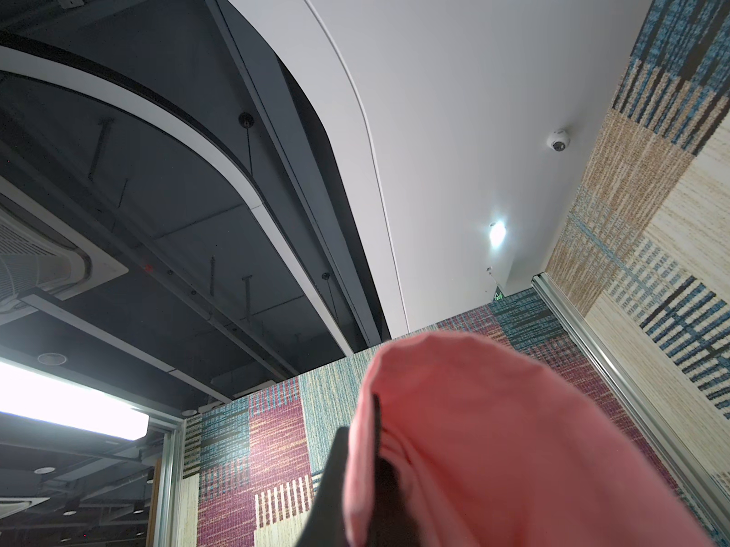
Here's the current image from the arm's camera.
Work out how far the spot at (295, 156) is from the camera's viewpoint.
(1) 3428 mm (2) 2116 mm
2

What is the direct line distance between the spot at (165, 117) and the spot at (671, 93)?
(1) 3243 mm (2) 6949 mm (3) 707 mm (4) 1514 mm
4

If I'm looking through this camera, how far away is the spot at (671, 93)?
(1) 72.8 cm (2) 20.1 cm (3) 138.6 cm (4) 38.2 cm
4

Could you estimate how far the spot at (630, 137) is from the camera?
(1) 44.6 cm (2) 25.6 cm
1

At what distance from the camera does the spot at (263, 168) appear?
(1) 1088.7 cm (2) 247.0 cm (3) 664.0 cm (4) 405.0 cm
2

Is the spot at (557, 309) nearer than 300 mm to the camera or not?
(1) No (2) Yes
1

